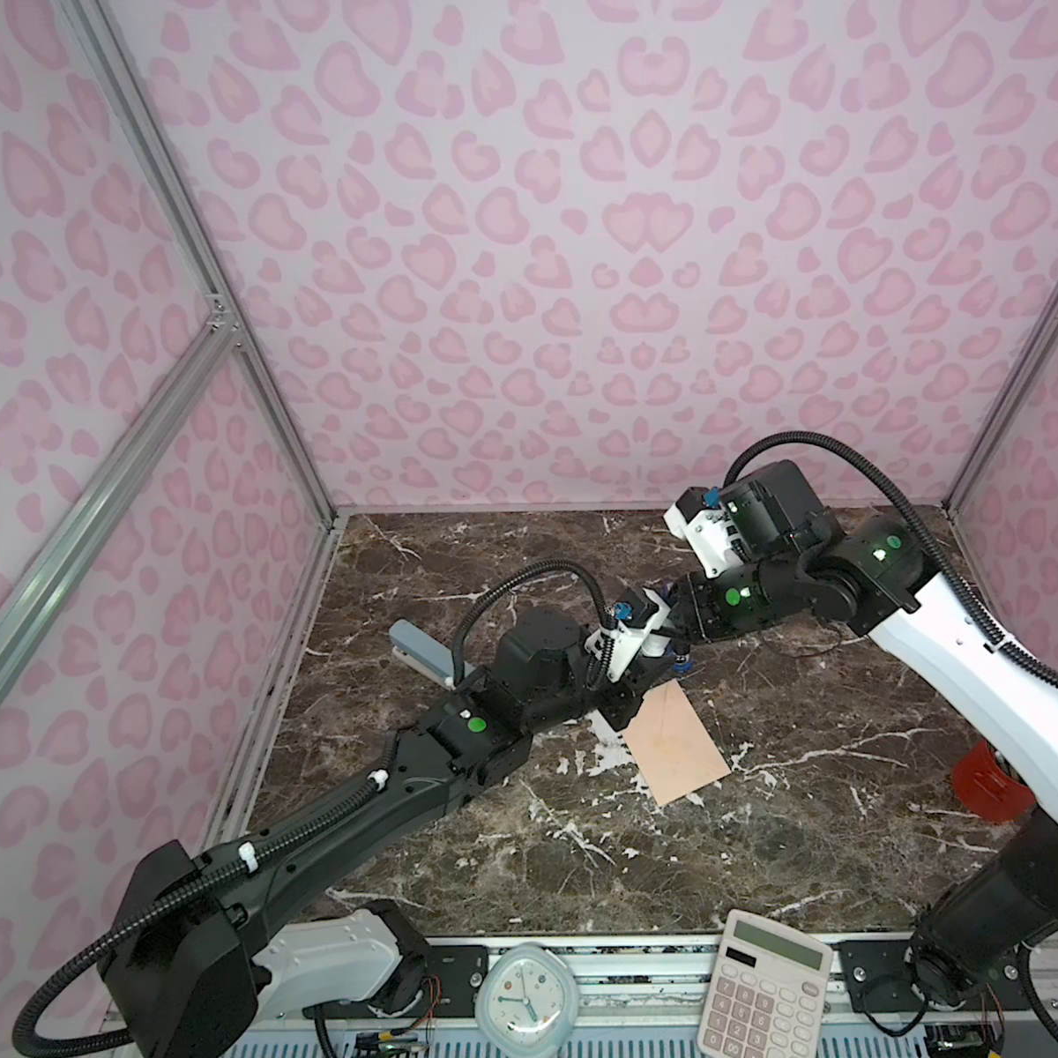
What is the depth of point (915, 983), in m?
0.724
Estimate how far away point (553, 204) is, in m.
0.870
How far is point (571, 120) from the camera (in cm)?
80.2
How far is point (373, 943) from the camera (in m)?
0.616
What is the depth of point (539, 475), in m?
1.221
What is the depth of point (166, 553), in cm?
85.6
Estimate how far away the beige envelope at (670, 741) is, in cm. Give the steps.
Real span ~ 10.8 cm
Edges: (636, 758), (704, 724)
Apparent span = sqrt((704 - 636)**2 + (758 - 724)**2) = 76 px
Focal length ~ 660 px
Depth = focal length * real span / apparent span = 660 * 10.8 / 76 = 93.8 cm
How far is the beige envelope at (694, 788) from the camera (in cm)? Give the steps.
Real span ~ 11.0 cm
Edges: (658, 805), (731, 772)
Apparent span = sqrt((731 - 658)**2 + (805 - 772)**2) = 80 px
Depth = focal length * real span / apparent span = 660 * 11.0 / 80 = 90.8 cm
